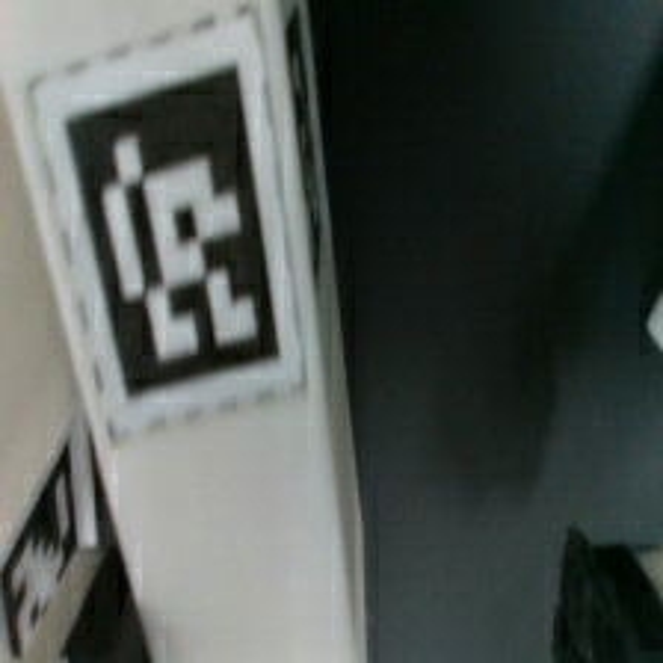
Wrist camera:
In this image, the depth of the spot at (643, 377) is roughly 92 mm.
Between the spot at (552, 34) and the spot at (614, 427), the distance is 48 mm.
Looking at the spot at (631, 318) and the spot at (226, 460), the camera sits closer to the spot at (226, 460).
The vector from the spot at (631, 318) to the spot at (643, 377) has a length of 8 mm.
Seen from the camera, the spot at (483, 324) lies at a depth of 90 mm.
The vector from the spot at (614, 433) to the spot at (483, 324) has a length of 31 mm.
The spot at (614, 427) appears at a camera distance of 95 mm.
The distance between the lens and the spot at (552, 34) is 77 mm.
